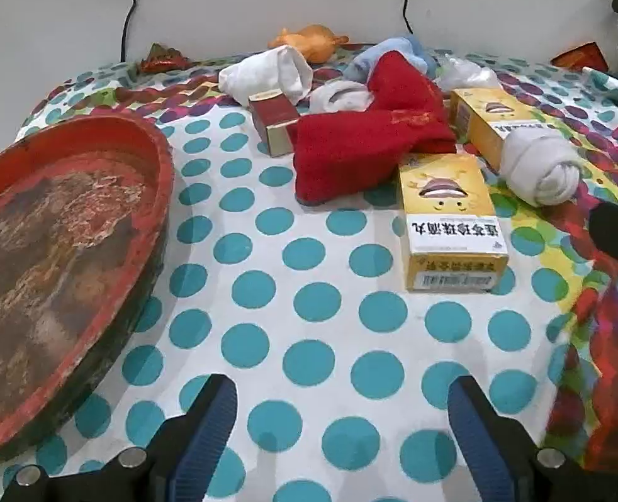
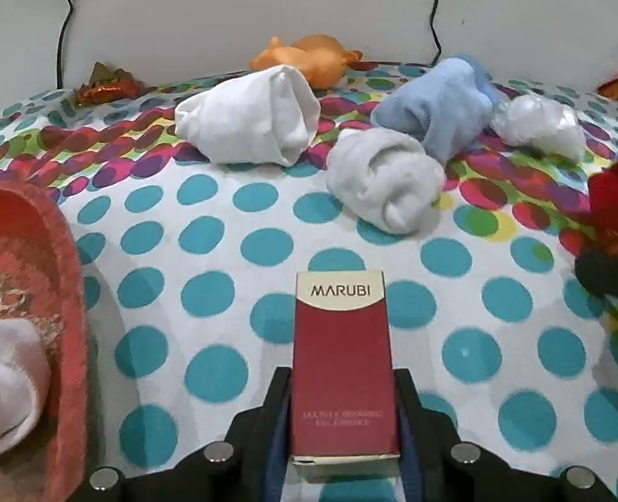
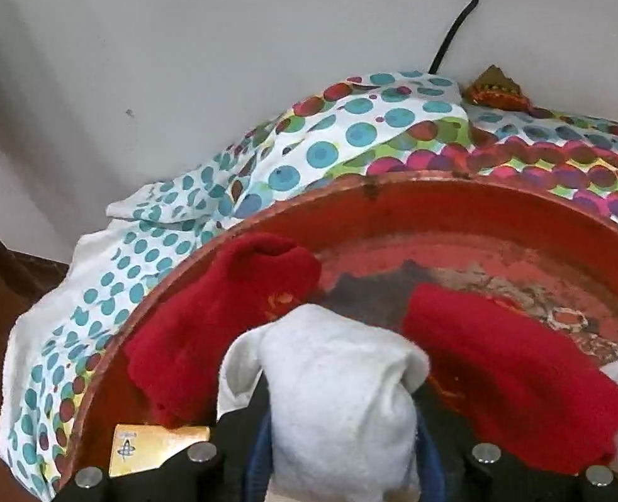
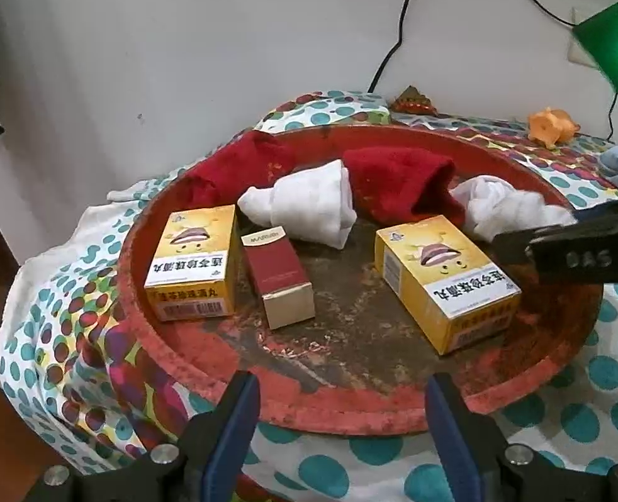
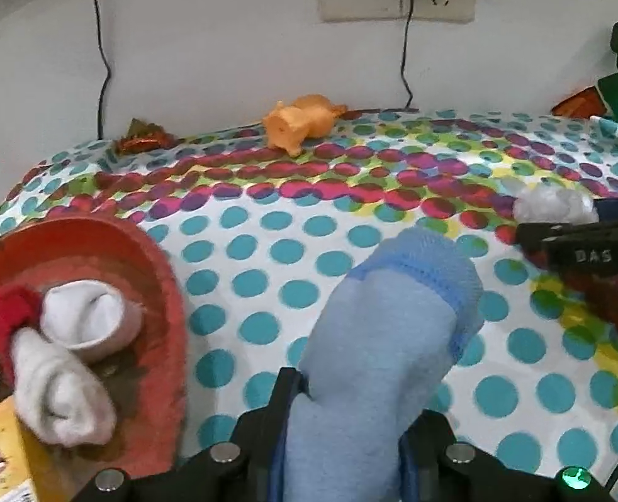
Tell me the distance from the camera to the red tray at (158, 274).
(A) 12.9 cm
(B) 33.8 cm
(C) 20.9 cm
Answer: (C)
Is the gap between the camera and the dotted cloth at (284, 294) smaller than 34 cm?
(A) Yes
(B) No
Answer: (A)
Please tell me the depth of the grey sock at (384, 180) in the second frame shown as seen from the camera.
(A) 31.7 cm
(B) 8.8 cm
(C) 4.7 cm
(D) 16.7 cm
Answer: (D)
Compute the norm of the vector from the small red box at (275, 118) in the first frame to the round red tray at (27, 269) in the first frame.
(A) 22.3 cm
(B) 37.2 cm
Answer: (A)
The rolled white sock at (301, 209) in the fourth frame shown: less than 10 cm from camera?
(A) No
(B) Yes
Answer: (A)
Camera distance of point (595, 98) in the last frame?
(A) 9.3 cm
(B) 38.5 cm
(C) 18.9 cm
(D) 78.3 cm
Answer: (B)
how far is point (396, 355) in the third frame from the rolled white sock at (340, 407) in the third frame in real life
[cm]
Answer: 2.1 cm
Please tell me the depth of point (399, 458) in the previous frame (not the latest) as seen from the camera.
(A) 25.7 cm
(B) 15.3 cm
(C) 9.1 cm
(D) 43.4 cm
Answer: (B)
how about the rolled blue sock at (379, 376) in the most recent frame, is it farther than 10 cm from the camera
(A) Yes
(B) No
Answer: (B)
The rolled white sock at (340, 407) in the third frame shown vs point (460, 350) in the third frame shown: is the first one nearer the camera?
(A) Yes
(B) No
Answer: (A)
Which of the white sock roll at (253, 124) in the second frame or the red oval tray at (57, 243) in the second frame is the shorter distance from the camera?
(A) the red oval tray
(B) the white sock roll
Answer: (A)
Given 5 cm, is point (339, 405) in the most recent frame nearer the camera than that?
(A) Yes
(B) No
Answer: (B)
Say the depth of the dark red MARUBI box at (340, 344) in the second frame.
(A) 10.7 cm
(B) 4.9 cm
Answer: (A)
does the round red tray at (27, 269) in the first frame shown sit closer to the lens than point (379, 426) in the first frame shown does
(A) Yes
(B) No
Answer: (B)
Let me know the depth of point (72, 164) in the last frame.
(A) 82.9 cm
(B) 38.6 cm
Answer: (B)
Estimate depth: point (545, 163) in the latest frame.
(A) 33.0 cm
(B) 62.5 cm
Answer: (A)
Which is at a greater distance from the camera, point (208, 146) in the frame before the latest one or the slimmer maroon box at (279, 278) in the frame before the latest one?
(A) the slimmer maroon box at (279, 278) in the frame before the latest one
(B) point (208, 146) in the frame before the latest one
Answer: (B)
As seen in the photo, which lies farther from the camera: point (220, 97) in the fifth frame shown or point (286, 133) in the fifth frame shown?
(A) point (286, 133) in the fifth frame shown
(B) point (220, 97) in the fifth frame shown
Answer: (B)
